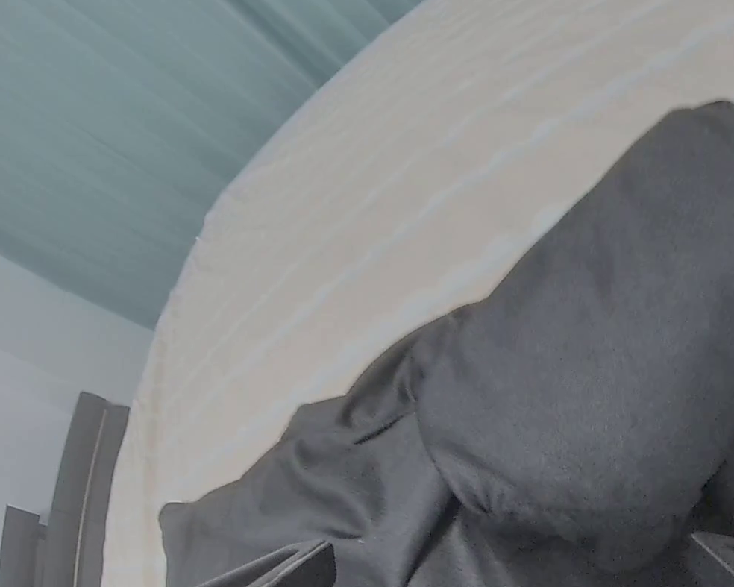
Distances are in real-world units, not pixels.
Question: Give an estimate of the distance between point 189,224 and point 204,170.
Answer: around 31.4 centimeters

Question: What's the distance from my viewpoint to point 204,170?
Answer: around 161.5 centimeters

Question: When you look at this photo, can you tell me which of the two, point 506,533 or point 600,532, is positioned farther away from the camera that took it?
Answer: point 506,533

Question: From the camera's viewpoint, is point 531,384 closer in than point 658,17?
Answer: yes

